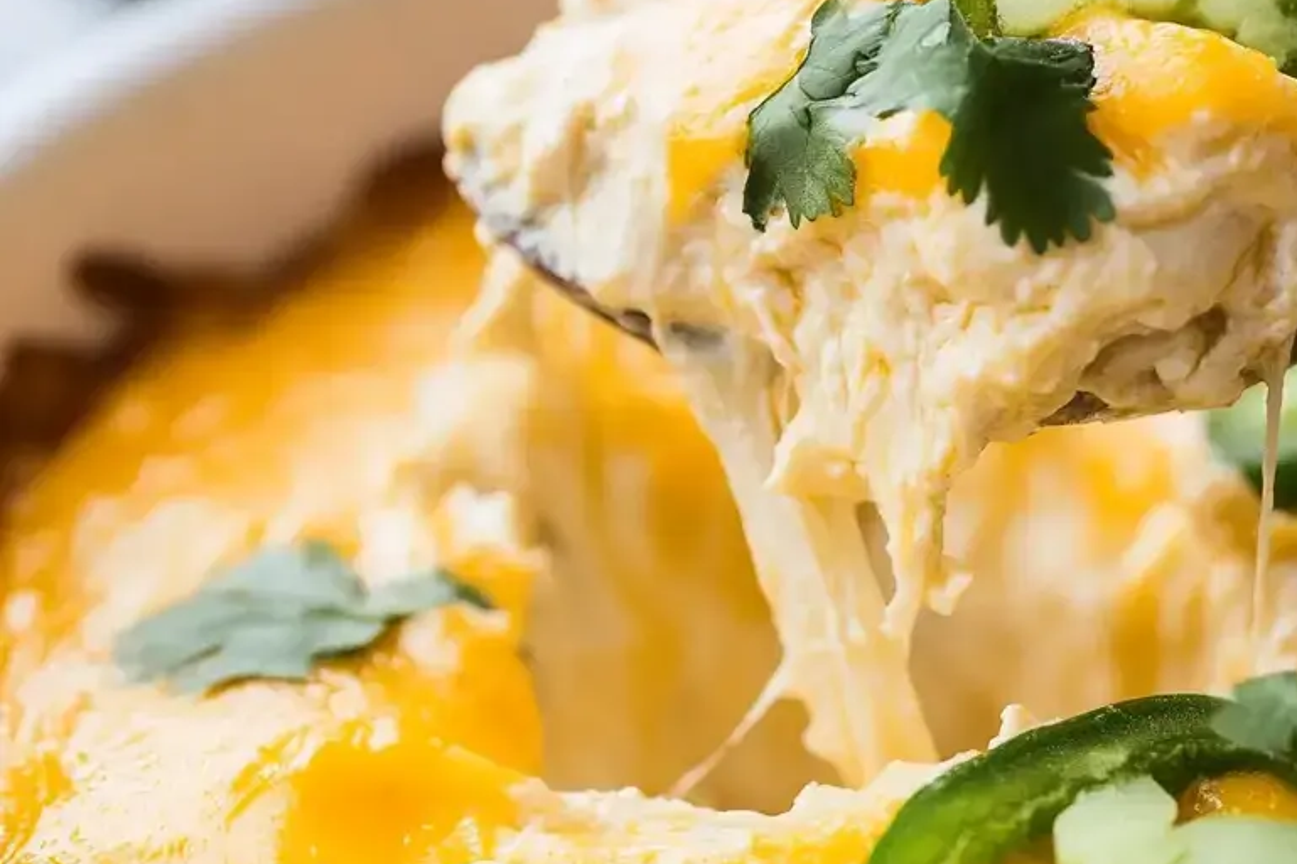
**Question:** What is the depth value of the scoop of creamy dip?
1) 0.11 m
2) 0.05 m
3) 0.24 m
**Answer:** 3

